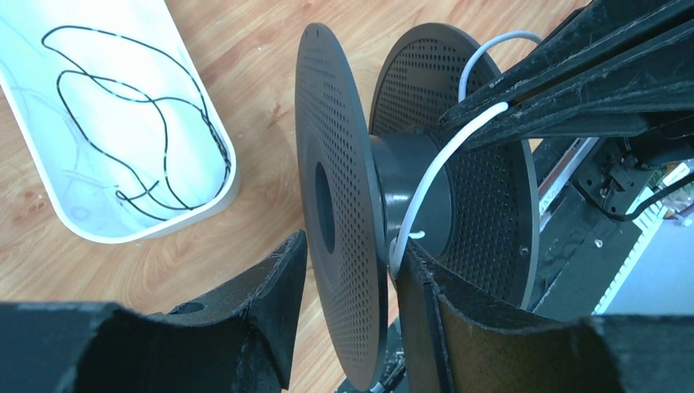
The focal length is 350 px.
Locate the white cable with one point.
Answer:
[426, 178]

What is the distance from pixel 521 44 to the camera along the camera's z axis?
0.383m

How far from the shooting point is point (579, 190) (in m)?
0.374

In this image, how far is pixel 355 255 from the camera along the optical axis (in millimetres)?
139

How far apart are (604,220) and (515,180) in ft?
1.023

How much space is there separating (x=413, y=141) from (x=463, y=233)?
5.0cm

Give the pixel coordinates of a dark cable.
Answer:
[155,123]

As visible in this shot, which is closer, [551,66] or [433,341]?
[433,341]

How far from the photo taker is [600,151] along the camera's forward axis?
1.245 feet

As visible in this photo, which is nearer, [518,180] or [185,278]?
[518,180]

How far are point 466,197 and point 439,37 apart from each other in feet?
0.252

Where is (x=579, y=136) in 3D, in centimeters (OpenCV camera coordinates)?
(8.6, -2.4, 13.4)

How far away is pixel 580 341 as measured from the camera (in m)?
0.035

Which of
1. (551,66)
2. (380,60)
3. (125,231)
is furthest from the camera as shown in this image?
(380,60)

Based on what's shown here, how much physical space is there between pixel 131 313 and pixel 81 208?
0.228 metres

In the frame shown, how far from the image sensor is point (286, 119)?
31.3cm

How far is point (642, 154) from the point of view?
375 millimetres

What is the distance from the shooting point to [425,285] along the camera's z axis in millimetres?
93

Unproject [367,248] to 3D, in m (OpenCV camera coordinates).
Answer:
(0.005, 0.017, 0.126)
